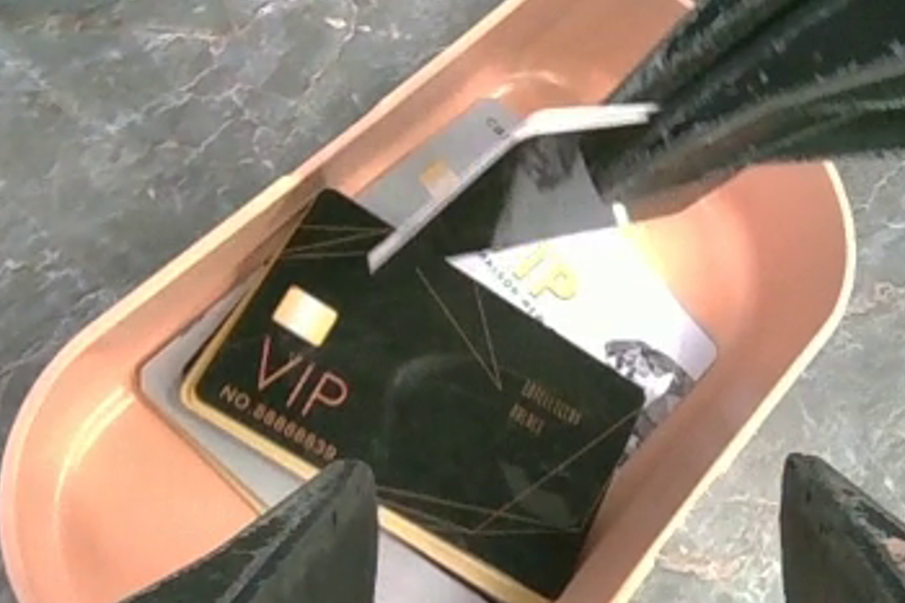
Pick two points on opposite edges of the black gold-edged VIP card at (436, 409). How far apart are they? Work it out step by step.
Real span ≈ 8.4 cm
Opposite edges: (253, 293), (595, 511)
Span in pixels = √((595 - 253)² + (511 - 293)²) = 406 px
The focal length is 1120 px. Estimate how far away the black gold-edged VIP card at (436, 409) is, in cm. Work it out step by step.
Depth = focal length · real span / span in pixels = 1120 · 8.4 / 406 = 23.2 cm
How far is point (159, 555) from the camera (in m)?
0.212
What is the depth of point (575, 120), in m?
0.185
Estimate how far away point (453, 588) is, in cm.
23.0
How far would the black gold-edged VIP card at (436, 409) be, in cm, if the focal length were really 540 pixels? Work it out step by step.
Depth = focal length · real span / span in pixels = 540 · 8.4 / 406 = 11.2 cm
